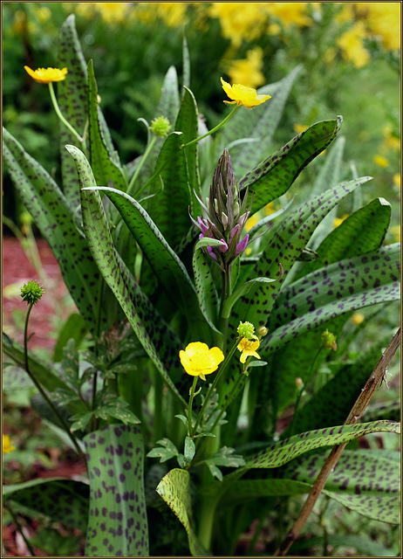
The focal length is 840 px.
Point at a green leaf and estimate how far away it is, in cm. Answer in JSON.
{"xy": [125, 282], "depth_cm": 42.6}
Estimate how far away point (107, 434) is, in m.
0.455
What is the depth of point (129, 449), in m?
0.455
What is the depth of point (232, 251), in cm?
40.0
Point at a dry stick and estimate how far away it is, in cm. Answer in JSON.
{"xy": [338, 449], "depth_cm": 41.6}
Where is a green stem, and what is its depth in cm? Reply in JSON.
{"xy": [41, 389], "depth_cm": 46.5}
